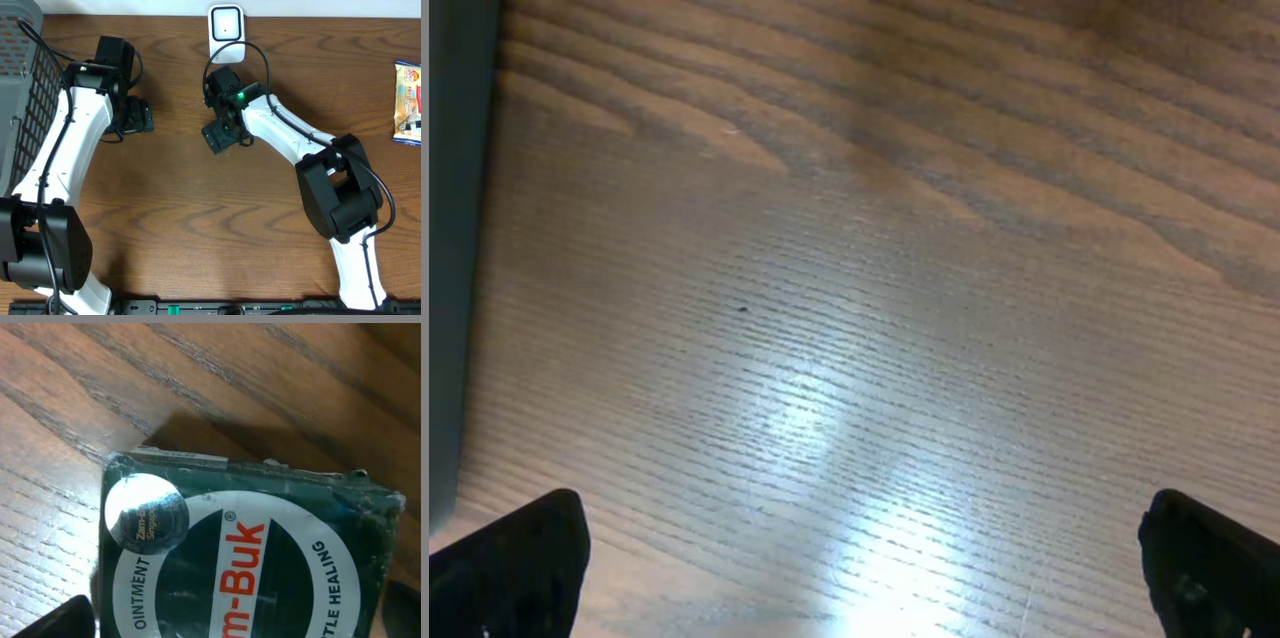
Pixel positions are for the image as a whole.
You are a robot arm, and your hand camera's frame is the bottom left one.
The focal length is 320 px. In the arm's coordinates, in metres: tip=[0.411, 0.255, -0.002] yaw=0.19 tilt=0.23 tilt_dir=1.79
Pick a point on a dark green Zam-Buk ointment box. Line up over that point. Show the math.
Dark green Zam-Buk ointment box: at (243, 571)
Spot straight below the gripper: (229, 618)
Gap right in the image ≈ 0.004 m
Gap up in the image ≈ 0.025 m
Image right, in the arm's axes = (cos(yaw), sin(yaw)) = (cos(0.19), sin(0.19)) = (0.982, 0.189)
Image up, in the arm's axes = (-sin(yaw), cos(yaw)) = (-0.189, 0.982)
Move = gap right * image right + gap up * image up = 0.004 * (0.982, 0.189) + 0.025 * (-0.189, 0.982) = (-0.001, 0.025) m
Goal = tip + move = (0.411, 0.255) + (-0.001, 0.025) = (0.410, 0.280) m
Length of the move = sqrt((-0.001)^2 + 0.025^2) = 0.025 m
Lined up before the move (within 0.02 m)? 0.025 >= 0.02, so no
